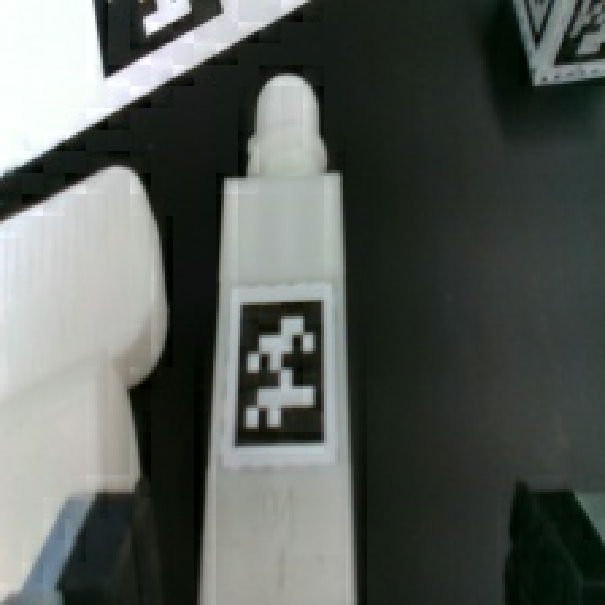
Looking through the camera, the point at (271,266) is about 0.104 m away.
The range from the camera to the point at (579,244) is 0.139 m.
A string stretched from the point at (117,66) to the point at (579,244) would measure 0.168 m.
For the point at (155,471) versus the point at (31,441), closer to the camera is the point at (31,441).
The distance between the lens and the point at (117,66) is 0.165 m.
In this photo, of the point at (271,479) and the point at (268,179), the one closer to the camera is the point at (271,479).
